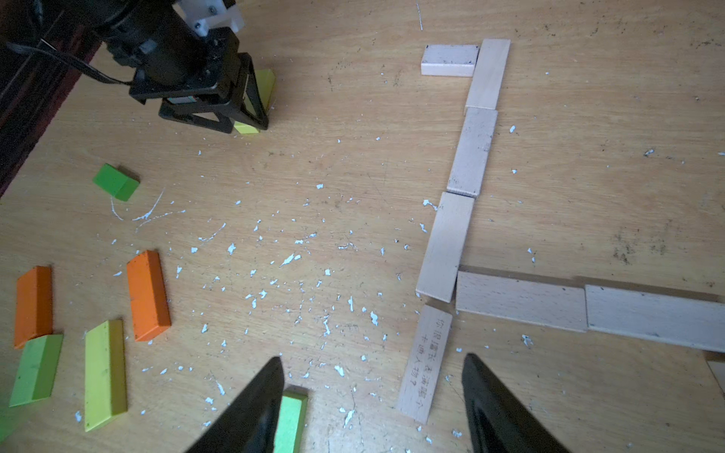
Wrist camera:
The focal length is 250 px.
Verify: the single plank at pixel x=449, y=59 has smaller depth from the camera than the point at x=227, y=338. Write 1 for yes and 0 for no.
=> 0
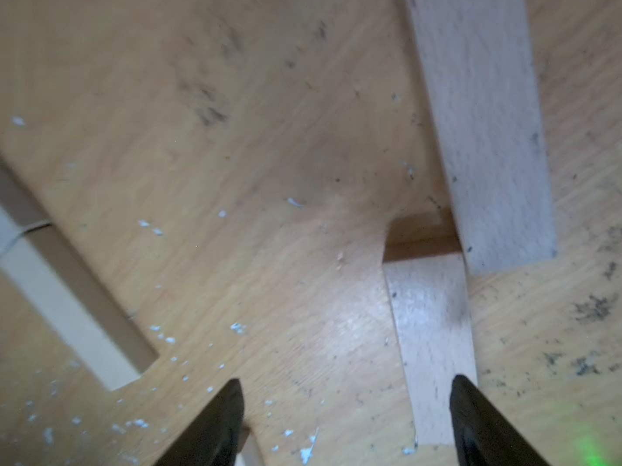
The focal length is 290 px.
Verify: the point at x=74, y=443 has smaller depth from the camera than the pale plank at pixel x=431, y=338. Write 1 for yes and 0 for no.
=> 0
